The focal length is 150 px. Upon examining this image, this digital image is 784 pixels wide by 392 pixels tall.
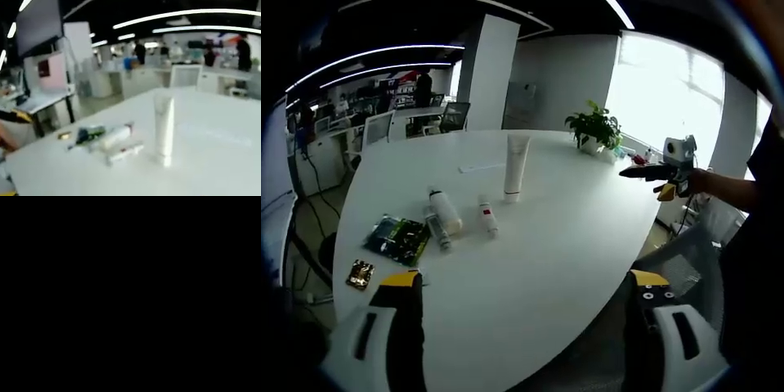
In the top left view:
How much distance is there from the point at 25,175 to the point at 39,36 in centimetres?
69.7

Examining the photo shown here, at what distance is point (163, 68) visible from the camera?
278.2 cm

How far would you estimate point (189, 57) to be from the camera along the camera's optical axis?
4.94 m

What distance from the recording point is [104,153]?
1.494ft

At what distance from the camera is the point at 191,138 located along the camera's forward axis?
19.39 inches

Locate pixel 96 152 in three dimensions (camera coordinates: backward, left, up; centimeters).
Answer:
(-46.5, 10.6, -17.3)

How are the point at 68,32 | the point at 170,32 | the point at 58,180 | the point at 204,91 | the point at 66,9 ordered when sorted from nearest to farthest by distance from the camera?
the point at 58,180 < the point at 204,91 < the point at 66,9 < the point at 68,32 < the point at 170,32

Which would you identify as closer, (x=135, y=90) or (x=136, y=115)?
(x=136, y=115)

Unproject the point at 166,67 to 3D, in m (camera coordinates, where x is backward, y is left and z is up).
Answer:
(-2.810, -0.668, 0.574)

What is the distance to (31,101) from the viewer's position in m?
0.78

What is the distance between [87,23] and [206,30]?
13.095 ft

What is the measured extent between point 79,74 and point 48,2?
3937 mm

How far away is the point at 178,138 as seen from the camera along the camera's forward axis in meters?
0.50

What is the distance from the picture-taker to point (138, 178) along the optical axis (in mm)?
339

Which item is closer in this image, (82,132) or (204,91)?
(82,132)

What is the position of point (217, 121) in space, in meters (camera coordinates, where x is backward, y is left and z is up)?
(-0.594, -0.379, -0.084)

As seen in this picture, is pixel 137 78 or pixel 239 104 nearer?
pixel 239 104

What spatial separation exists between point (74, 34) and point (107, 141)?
4.93 metres

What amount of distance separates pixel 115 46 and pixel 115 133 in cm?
550.1

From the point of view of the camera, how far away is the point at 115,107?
2.990 feet

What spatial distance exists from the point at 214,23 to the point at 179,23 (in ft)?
4.04

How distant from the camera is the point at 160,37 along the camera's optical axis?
5.24 metres

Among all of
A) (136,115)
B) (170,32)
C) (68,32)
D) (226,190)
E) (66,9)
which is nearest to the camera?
(226,190)
